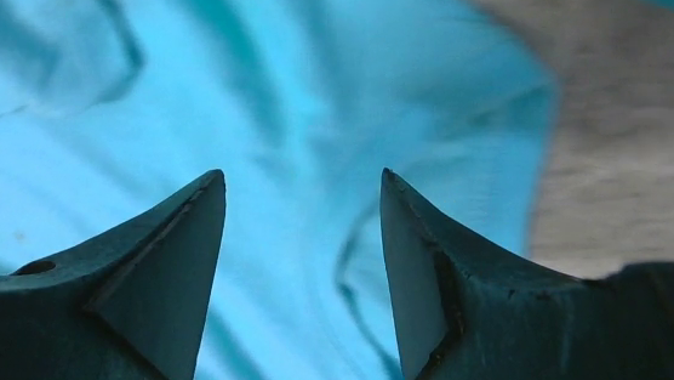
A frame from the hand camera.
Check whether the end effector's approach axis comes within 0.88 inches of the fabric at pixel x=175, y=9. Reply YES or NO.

NO

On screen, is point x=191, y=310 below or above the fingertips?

below

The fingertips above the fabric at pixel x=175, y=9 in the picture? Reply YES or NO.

NO

